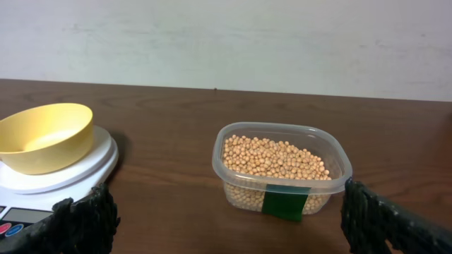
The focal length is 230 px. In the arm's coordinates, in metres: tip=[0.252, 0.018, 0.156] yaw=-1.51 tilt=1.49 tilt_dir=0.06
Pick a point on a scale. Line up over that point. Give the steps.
Scale: at (30, 192)
Going straight down, the gripper lands: below the image
Error right in the image ≈ -0.232 m
Error up in the image ≈ 0.130 m
Image right, in the arm's axes = (cos(yaw), sin(yaw)) = (cos(-1.51), sin(-1.51)) = (0.061, -0.998)
Image up, in the arm's axes = (-sin(yaw), cos(yaw)) = (0.998, 0.061)
Move = error right × image right + error up × image up = -0.232 × (0.061, -0.998) + 0.130 × (0.998, 0.061) = (0.116, 0.239) m
Goal = tip + move = (0.252, 0.018) + (0.116, 0.239) = (0.368, 0.257) m
Distance to move = √(0.116² + 0.239²) = 0.266 m
Lined up before moving (within 0.02 m)? 0.266 ≥ 0.02, so no
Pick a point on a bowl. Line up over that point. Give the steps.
Bowl: at (46, 132)
Going straight down, the gripper lands: below the image
Error right in the image ≈ -0.261 m
Error up in the image ≈ 0.217 m
Image right, in the arm's axes = (cos(yaw), sin(yaw)) = (cos(-1.51), sin(-1.51)) = (0.061, -0.998)
Image up, in the arm's axes = (-sin(yaw), cos(yaw)) = (0.998, 0.061)
Move = error right × image right + error up × image up = -0.261 × (0.061, -0.998) + 0.217 × (0.998, 0.061) = (0.201, 0.274) m
Goal = tip + move = (0.252, 0.018) + (0.201, 0.274) = (0.453, 0.292) m
Distance to move = √(0.201² + 0.274²) = 0.340 m
Lined up before moving (within 0.02 m)? 0.340 ≥ 0.02, so no
